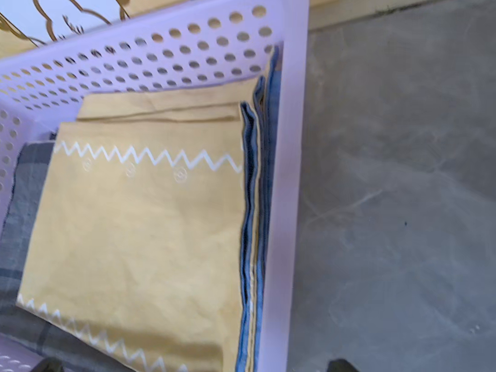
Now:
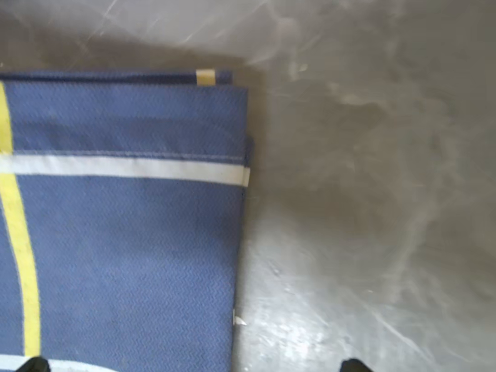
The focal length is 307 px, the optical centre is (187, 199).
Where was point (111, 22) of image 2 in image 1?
out of view
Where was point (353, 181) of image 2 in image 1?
out of view
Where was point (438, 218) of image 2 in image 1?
out of view
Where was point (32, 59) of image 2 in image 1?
out of view
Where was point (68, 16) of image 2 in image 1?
out of view
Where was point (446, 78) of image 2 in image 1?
out of view
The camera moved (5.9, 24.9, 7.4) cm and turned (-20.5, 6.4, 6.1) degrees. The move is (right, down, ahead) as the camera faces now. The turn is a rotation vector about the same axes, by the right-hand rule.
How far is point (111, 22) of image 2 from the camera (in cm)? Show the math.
Match in image 1: out of view, so can't triangulate
Depth by eye: about 17.1 cm
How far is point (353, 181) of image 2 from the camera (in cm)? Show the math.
Match in image 1: out of view, so can't triangulate
Depth by eye: about 13.7 cm
